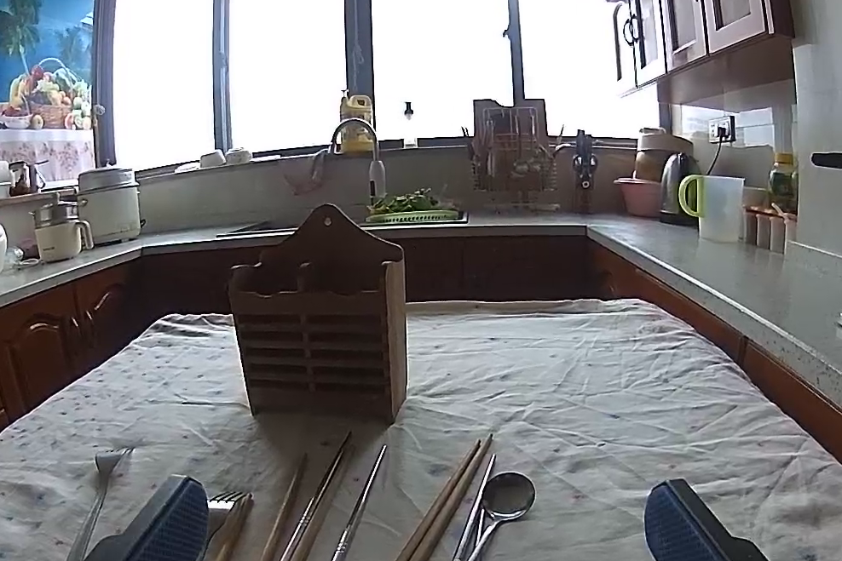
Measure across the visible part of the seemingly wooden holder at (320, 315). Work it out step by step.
Actual size: about 19.1 cm
Edges: (316, 209), (319, 412)
Size in the image = sqrt((319 - 316)^2 + (412 - 209)^2) = 203 px
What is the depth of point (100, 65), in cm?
204.1
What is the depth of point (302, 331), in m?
0.447
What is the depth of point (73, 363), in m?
1.249
